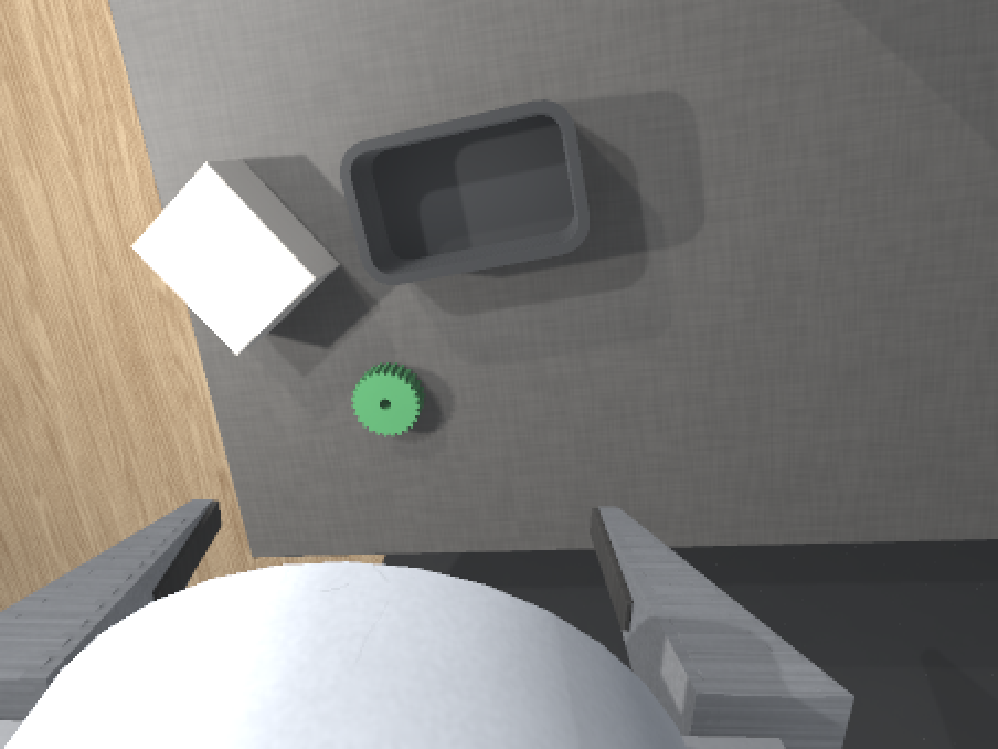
Where is the gear left-right relative to the gripper fingers, and how far? Answer in a sentence. -> That's 0.037 m left.
How much should the claw move across and up or down to aim at the box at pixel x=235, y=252? Answer in a sentence. -> Move 0.127 m left and 0.006 m up to align with the box.
From where this photo was taken, how far away is the gear? Answer in a sentence. -> That's 0.407 m.
Is point x=709, y=489 left or right of the robot hand? Answer in a sentence. -> It's right for point x=709, y=489.
If the gripper moves 0.2 m in the direction it points, is it still short of the box, or not? -> yes
How far sideways, vertically and forward or back is the tray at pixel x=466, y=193 from the tool tip? Tell me briefly. -> 0.017 m right, 0.041 m up and 0.273 m forward.
Please estimate how far point x=224, y=416 lies ahead of the gripper tips along its pointing axis. Tell me briefly. -> Still 0.300 m.
How far should the hand move laterally to line up with point x=661, y=255? Tell me briefly. -> Should be 0.139 m right.
